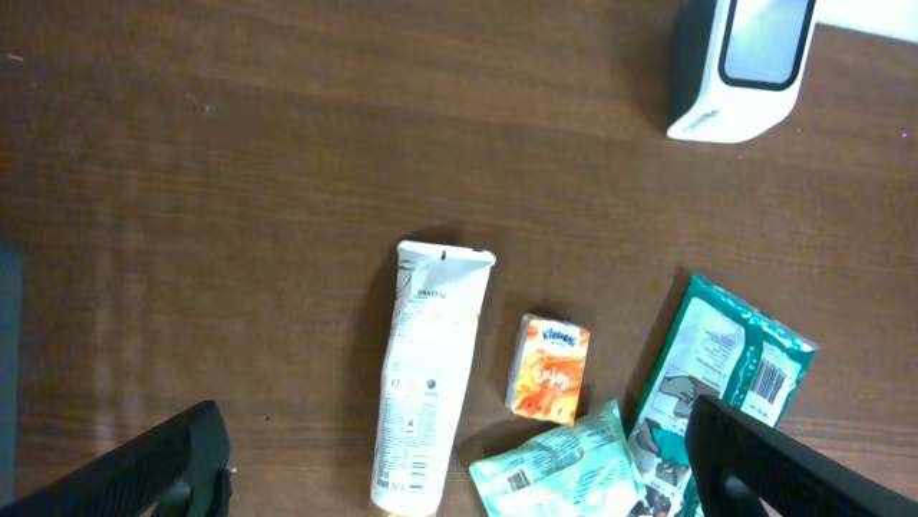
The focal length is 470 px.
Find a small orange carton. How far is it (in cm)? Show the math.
Pixel: (552, 342)
Edges: (538, 417), (557, 320)
Size in the image = √((557 - 538)² + (417 - 320)²) = 99 px
Actual size ≈ 7.5 cm
Depth = focal length · actual size / size in the image = 470 · 7.5 / 99 = 35.6 cm
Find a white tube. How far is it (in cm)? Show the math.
Pixel: (445, 272)
Edges: (382, 375), (466, 385)
Size in the image = √((466 - 382)² + (385 - 375)²) = 85 px
Actual size ≈ 6.1 cm
Depth = focal length · actual size / size in the image = 470 · 6.1 / 85 = 33.7 cm
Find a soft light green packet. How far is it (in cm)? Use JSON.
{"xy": [565, 474], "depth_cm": 34.5}
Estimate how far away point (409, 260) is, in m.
0.352
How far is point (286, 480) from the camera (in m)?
0.339
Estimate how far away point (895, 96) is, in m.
0.477
